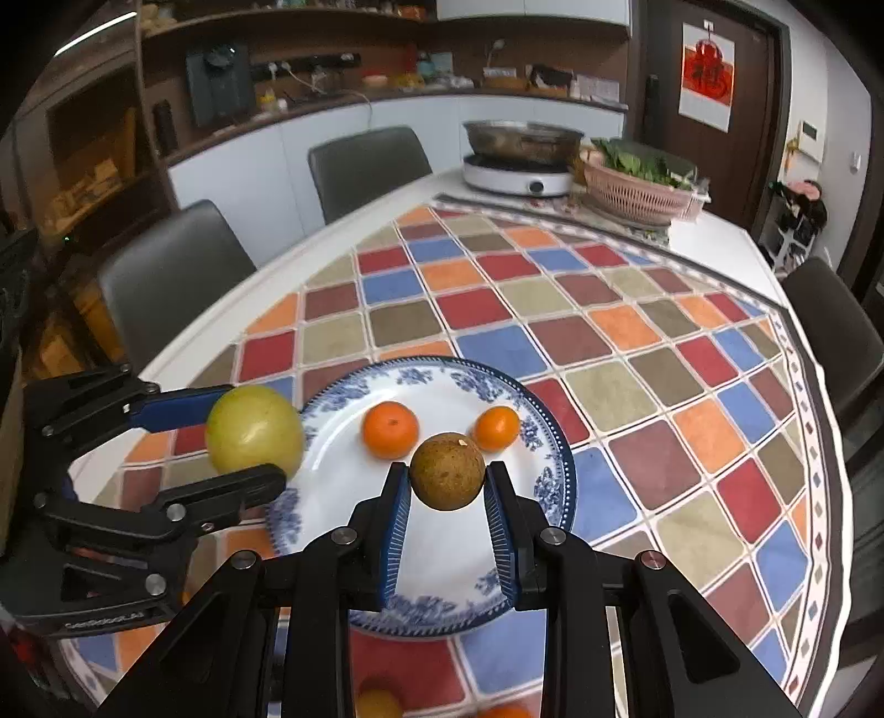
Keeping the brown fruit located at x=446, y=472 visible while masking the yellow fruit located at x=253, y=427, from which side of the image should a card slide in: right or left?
left
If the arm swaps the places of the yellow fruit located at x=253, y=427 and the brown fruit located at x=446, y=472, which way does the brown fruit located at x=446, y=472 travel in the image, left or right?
left
